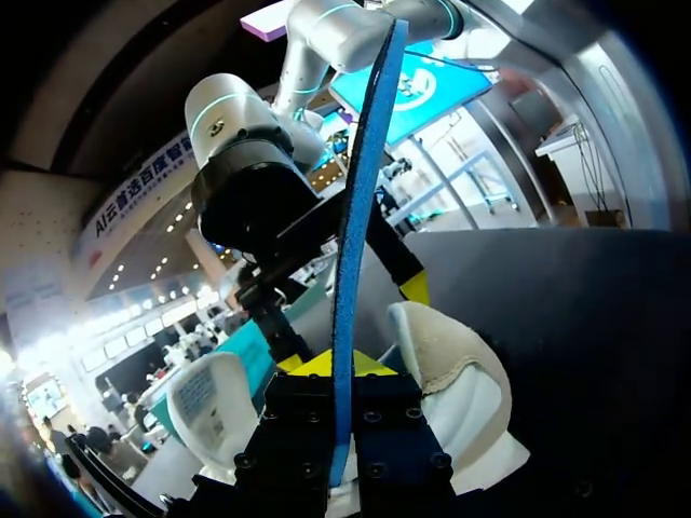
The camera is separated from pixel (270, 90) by 427.4 centimetres.
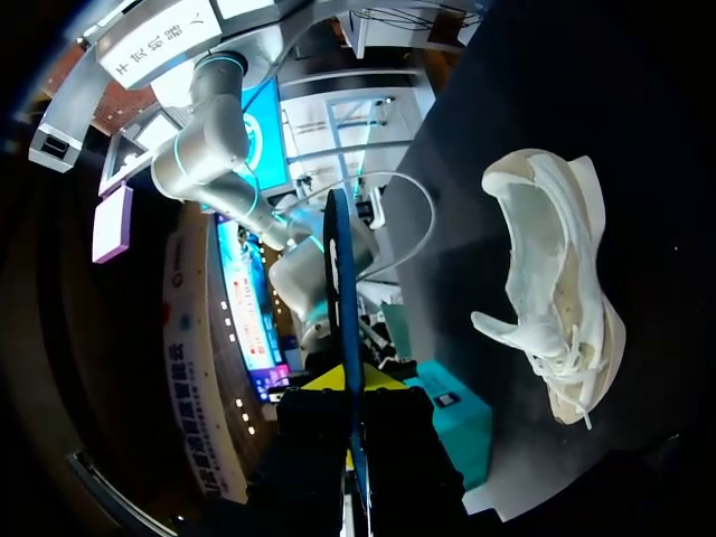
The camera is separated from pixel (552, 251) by 17.9 centimetres.
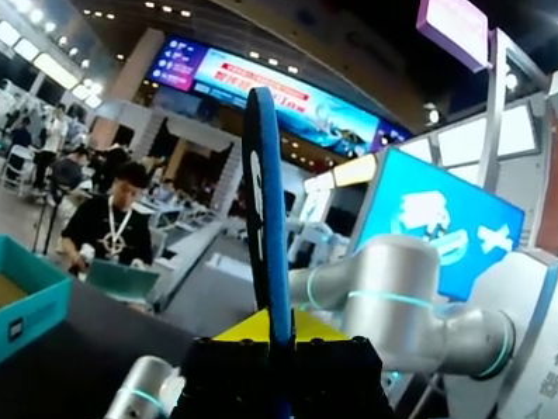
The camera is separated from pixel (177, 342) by 90.1 centimetres.
